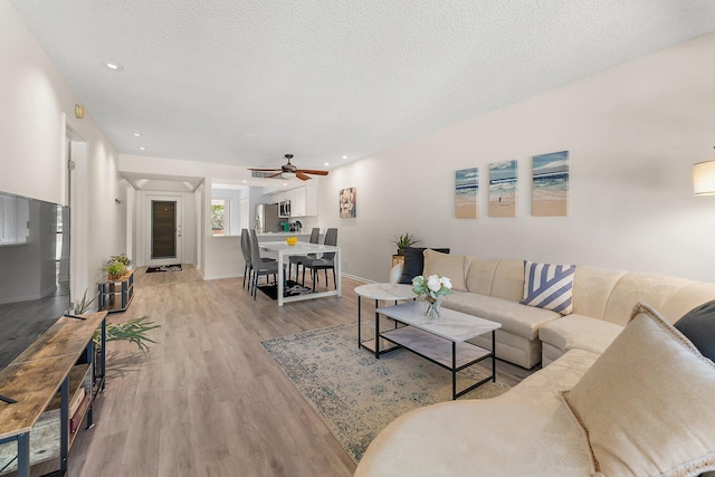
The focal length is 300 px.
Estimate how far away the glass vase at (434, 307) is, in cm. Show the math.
Edges: (432, 297), (432, 318)
Real size ≈ 16.3 cm
Size in the image = 318 - 297 = 21 px
Distance = focal length · real size / size in the image = 300 · 16.3 / 21 = 232.9 cm
